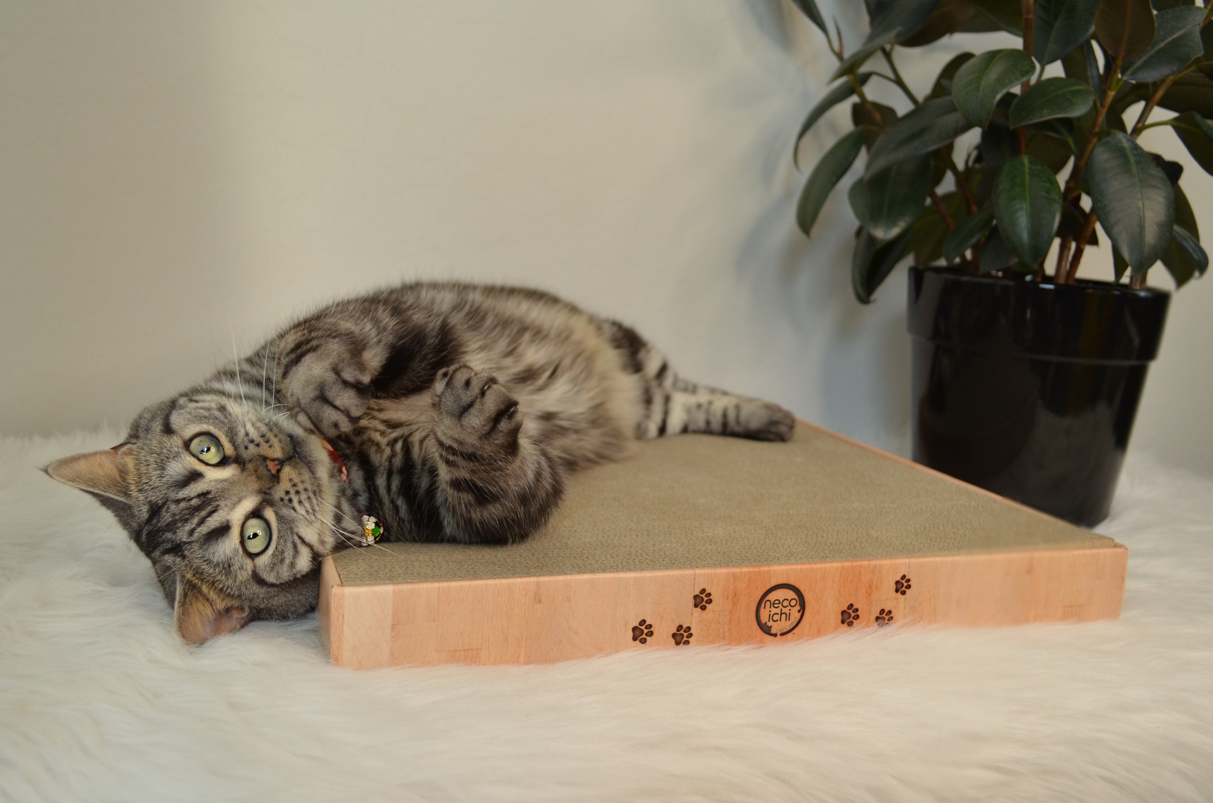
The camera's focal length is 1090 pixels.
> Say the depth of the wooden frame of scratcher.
It's 625 millimeters away.
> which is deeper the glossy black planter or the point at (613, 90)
The point at (613, 90) is the more distant one.
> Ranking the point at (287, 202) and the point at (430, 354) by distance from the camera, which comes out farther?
The point at (287, 202) is more distant.
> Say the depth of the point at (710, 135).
Its depth is about 1158 millimeters.
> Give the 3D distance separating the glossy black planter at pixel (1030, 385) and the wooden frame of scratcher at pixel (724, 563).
approx 342 millimeters
